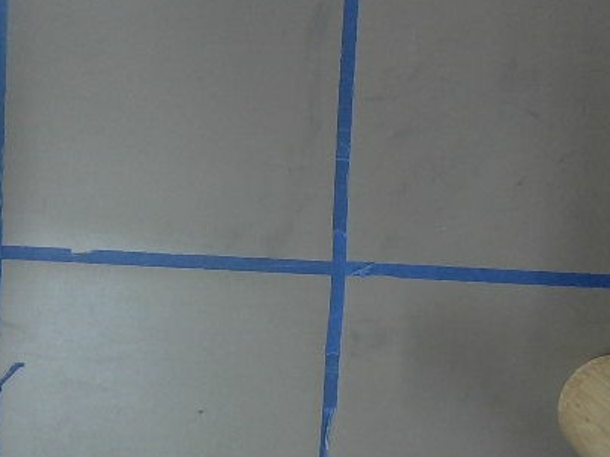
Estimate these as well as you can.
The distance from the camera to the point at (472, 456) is 50.1 cm.
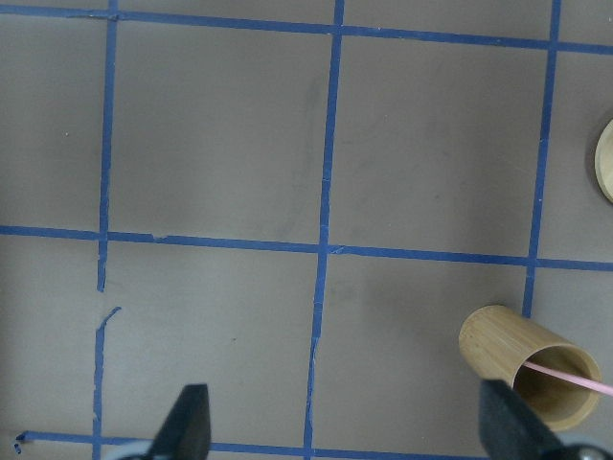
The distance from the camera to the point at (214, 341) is 50.6 cm.
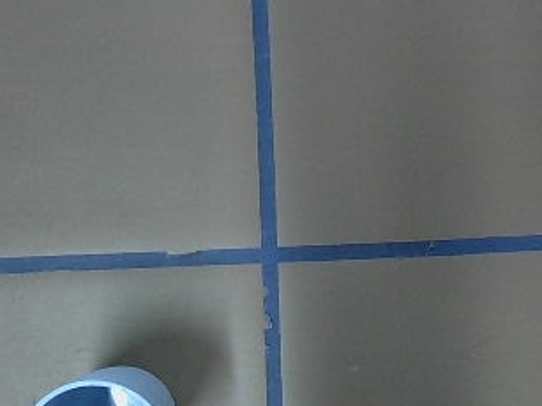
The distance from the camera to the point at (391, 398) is 50.9 cm.
